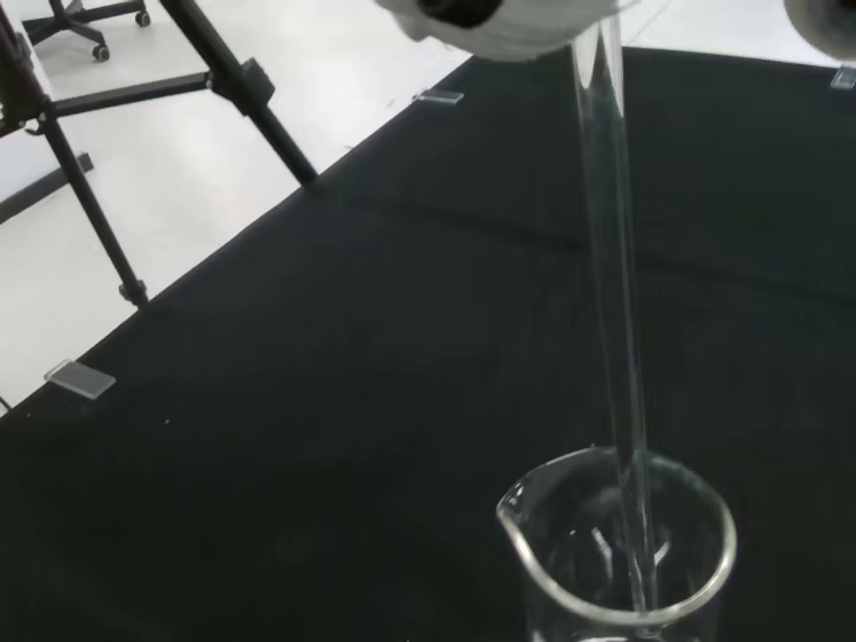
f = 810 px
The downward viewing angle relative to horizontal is 38°.
